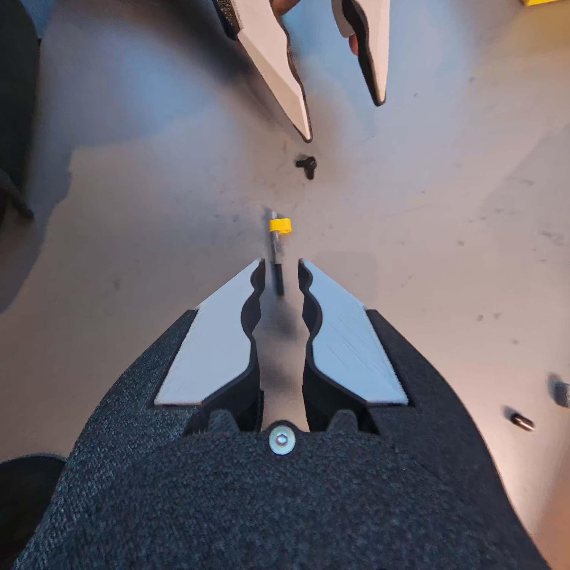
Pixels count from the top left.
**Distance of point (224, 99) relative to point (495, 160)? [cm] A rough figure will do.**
22

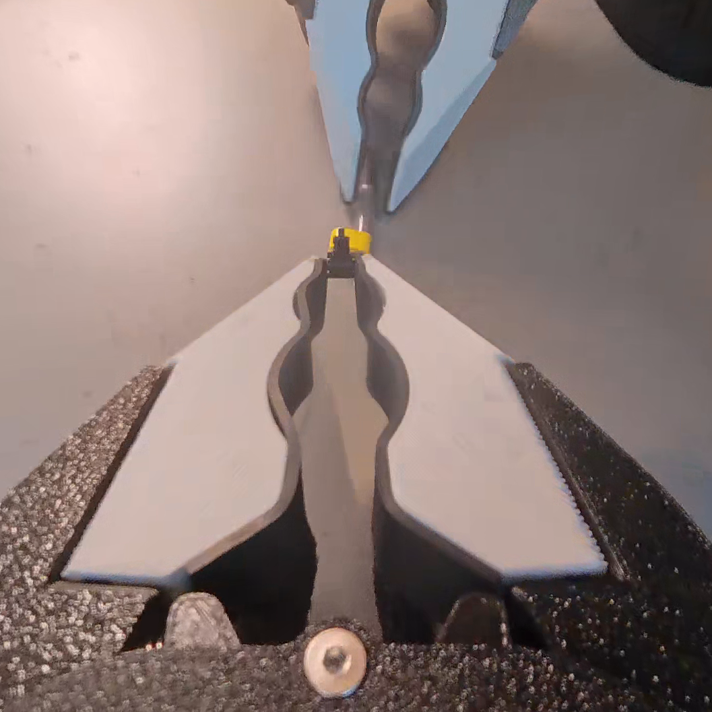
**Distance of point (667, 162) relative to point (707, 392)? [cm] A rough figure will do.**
11

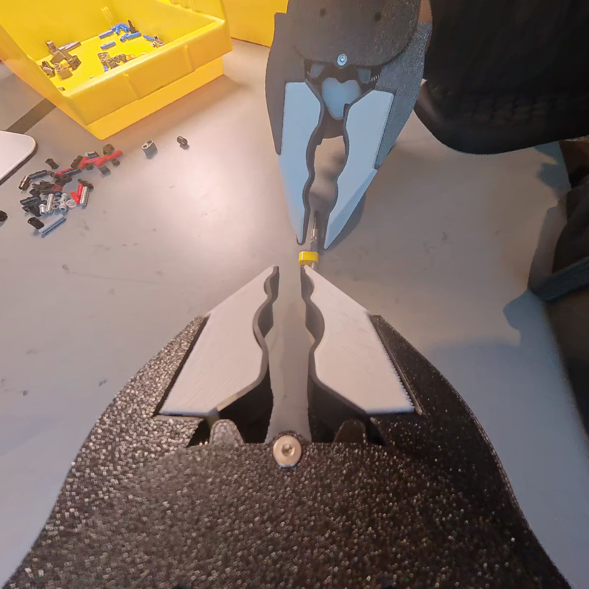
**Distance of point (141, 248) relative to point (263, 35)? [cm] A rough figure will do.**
37

